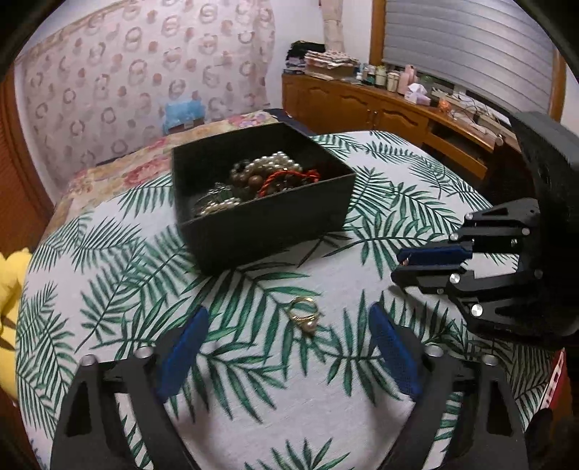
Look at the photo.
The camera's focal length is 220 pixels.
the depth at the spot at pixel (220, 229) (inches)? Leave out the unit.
5.1
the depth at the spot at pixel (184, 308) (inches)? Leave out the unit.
5.6
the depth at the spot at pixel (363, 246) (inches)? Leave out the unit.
7.2
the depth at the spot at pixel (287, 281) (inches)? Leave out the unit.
6.3
